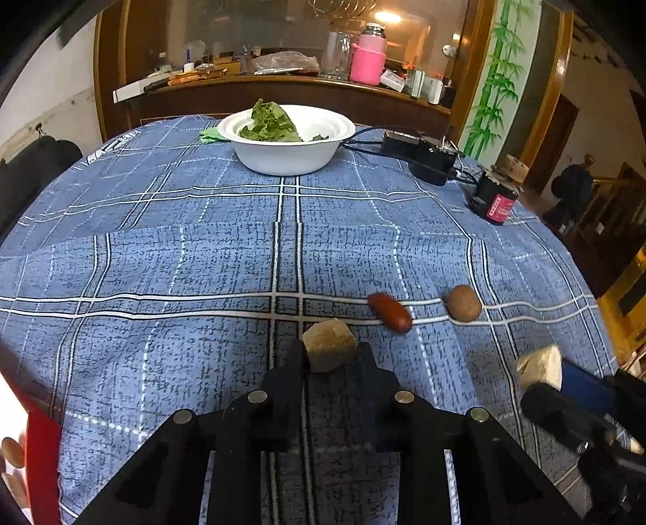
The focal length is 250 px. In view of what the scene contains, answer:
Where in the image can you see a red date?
(390, 312)

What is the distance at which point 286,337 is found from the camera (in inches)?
5.15

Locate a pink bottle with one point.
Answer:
(370,57)

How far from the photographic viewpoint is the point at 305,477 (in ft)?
0.28

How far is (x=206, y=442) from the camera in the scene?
62 millimetres

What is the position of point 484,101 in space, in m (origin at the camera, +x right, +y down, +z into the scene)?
(0.495, -0.572, 0.480)

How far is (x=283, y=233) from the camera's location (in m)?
0.17

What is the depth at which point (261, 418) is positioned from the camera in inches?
2.79

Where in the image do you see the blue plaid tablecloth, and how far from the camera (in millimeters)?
(162, 263), 149 millimeters

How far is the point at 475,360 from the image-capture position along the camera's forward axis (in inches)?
5.24

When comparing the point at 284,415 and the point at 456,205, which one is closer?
the point at 284,415

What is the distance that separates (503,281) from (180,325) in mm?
247

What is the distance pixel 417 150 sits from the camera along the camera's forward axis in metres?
0.27

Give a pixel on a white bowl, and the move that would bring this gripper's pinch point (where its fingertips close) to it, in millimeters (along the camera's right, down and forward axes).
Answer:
[287,156], offset (-35, -159, 81)

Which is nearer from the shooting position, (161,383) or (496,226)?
(161,383)

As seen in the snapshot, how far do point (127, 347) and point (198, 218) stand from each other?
0.12m

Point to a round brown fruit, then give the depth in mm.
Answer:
(463, 303), 142 mm

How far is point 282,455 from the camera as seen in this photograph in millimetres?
92

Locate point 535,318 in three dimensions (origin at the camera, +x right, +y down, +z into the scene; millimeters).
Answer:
(188, 28, 161)

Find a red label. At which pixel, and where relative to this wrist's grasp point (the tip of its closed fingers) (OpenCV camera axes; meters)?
(500, 211), offset (0.219, -0.128, 0.110)

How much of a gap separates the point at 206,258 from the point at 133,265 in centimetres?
6.3

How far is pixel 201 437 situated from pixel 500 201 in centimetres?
34.0

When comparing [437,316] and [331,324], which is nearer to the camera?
[331,324]
